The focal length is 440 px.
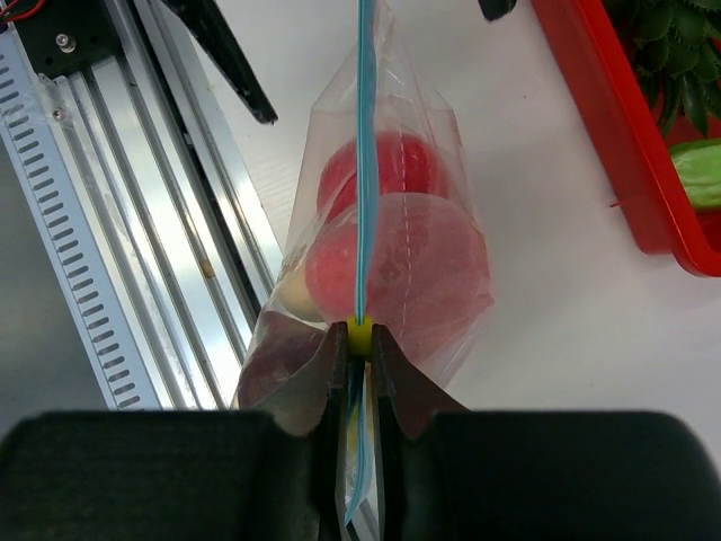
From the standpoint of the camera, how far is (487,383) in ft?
1.066

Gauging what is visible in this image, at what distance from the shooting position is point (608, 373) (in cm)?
32.0

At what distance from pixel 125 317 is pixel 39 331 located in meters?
0.072

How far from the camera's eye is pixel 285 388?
0.297 ft

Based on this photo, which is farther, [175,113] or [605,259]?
[175,113]

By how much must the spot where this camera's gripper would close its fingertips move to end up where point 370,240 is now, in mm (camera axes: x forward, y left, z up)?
(2, -4, 31)

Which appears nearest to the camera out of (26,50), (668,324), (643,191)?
(643,191)

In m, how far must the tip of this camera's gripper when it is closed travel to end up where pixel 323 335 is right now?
0.029

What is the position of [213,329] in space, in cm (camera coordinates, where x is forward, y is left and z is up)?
(33.9, 11.7, -4.2)

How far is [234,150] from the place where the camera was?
1.125ft

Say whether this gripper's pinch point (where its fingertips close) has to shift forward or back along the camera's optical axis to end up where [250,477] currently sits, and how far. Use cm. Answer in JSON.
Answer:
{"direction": "back", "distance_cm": 11.3}

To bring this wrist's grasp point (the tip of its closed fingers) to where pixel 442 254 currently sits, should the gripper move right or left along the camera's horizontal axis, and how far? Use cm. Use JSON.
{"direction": "right", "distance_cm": 3.1}

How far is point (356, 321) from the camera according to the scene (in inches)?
5.50

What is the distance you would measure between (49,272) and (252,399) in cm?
27.8

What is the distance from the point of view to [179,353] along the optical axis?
1.115ft

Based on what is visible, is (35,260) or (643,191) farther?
(35,260)

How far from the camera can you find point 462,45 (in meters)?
0.333

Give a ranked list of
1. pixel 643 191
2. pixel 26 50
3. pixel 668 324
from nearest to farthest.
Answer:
pixel 643 191 → pixel 668 324 → pixel 26 50

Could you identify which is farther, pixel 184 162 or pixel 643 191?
pixel 184 162

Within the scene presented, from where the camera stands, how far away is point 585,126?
0.326 m

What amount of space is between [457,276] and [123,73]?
0.335 metres

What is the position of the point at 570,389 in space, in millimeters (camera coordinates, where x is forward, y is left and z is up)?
(321, -151, -84)

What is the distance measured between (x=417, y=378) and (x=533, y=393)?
26.1 centimetres

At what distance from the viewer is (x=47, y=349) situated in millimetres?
346

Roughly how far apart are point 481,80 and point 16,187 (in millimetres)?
378

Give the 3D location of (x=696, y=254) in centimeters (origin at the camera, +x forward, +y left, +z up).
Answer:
(24.4, -18.6, 1.2)

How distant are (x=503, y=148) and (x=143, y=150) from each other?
0.279m
